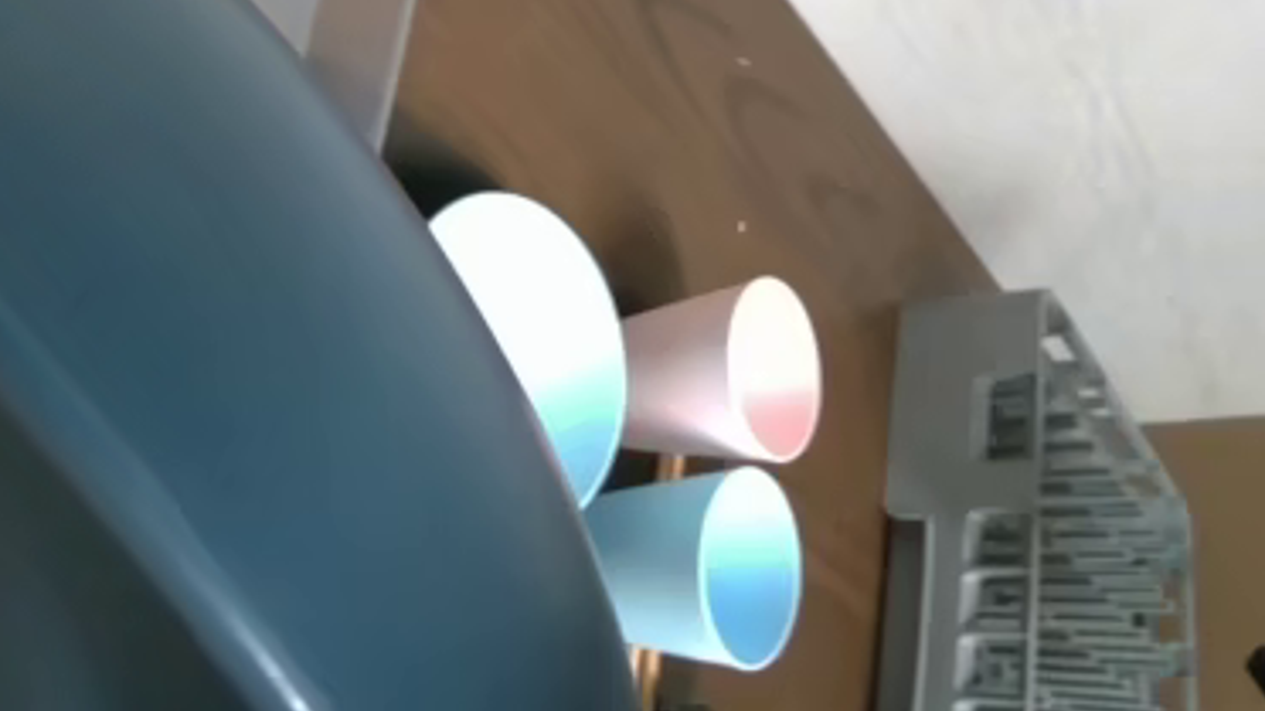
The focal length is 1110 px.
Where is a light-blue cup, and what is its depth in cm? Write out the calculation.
Pixel: (695, 535)
Edge pixels: (683, 482), (718, 663)
Apparent size = sqrt((718 - 683)**2 + (663 - 482)**2) = 184 px
True size ~ 6.8 cm
Depth = focal length * true size / apparent size = 1110 * 6.8 / 184 = 41.0 cm
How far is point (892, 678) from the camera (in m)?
0.688
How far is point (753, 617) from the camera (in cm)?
44.9
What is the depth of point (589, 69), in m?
0.523
